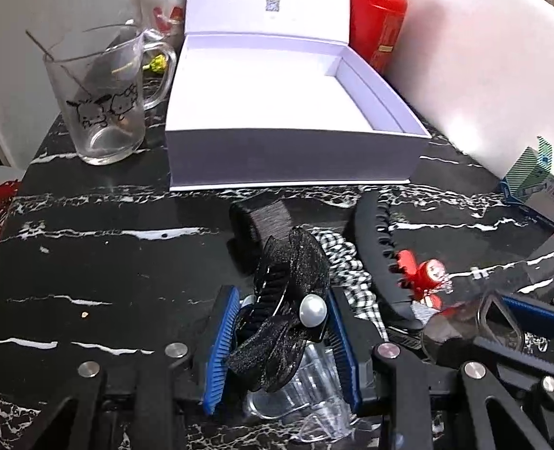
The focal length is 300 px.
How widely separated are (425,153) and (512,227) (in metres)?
0.143

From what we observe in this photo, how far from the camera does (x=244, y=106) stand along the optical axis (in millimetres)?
311

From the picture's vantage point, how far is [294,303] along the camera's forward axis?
0.331 ft

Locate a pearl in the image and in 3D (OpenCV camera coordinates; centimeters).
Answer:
(312, 311), at (1.2, 2.9, 9.7)

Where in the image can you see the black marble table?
(112,258)

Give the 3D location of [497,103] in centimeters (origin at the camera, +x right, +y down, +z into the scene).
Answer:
(27.7, -15.1, 27.2)

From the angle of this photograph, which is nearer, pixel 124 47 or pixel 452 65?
pixel 124 47

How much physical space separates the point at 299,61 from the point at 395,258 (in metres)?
0.315

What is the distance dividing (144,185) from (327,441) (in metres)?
0.229

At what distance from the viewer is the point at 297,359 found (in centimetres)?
9.5

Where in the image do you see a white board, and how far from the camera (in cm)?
[498, 78], 25.4 cm

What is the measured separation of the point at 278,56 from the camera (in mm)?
358

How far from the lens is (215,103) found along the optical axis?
308 millimetres

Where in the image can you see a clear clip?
(304, 402)

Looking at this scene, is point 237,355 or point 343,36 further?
point 343,36

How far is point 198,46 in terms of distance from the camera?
0.324 metres

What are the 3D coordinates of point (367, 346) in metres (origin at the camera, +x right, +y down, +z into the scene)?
(0.028, 0.038, 0.083)

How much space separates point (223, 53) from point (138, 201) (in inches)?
9.56

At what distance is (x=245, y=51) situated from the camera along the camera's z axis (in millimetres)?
344

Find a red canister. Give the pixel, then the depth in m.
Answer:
(376, 21), 0.332 m

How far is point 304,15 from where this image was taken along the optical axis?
0.326 metres

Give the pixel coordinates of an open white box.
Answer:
[281,118]

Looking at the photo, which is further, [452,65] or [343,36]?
[343,36]
